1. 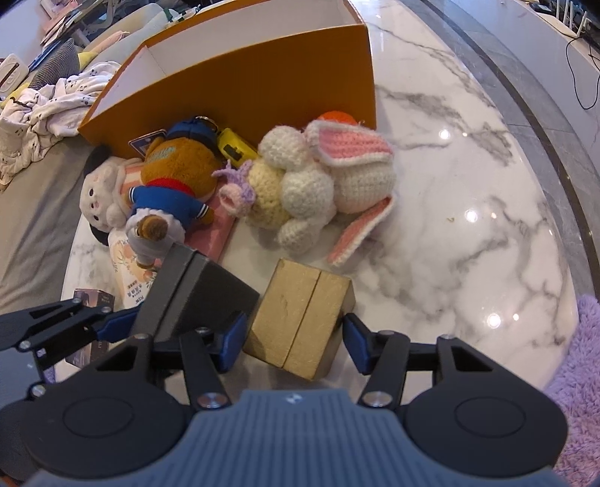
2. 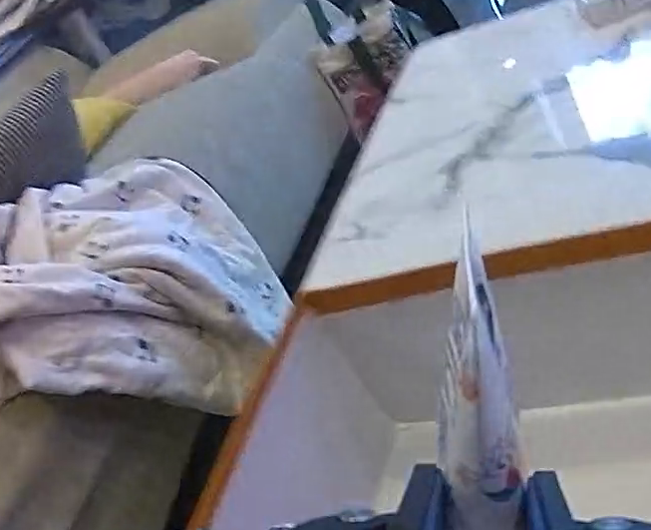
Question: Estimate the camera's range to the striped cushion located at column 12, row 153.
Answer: 101.8 centimetres

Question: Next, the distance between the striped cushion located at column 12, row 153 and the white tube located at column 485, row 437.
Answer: 104.5 centimetres

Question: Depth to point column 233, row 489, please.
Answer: 33.3 centimetres

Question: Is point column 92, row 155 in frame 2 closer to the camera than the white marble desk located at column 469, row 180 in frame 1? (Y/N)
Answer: N

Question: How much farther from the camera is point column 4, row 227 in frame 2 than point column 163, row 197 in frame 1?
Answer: 77.5 centimetres

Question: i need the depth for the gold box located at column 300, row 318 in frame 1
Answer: 13.6 centimetres

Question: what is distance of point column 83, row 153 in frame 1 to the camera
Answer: 65.5 centimetres

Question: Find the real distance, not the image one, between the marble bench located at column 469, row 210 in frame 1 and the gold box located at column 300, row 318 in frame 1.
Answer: 16.7 centimetres

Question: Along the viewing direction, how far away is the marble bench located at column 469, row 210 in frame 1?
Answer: 19.8 centimetres

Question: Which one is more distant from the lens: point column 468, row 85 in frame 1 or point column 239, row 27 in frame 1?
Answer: Point column 239, row 27 in frame 1

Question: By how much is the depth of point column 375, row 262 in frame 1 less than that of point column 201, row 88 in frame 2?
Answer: 117.8 centimetres

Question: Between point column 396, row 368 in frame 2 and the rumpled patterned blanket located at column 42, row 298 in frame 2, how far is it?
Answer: 54.0 centimetres

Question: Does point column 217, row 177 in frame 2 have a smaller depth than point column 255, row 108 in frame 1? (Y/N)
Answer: N

